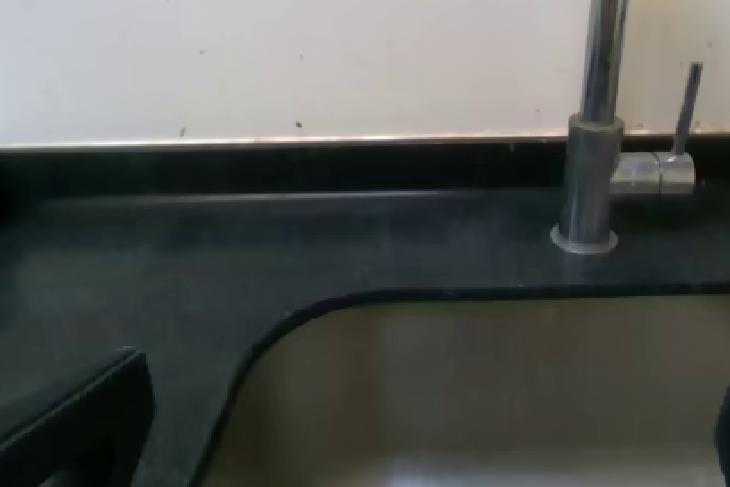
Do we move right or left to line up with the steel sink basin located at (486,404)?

Right.

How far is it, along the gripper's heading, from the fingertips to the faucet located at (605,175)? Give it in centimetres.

27.6 cm.

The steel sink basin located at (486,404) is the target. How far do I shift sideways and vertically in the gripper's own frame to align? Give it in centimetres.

Right: 3.2 cm / down: 25.3 cm.

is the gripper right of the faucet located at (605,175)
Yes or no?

No.

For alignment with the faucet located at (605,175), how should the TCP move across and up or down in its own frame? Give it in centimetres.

Right: 10.9 cm / down: 10.3 cm.

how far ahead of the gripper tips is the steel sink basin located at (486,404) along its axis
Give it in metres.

0.217 m.

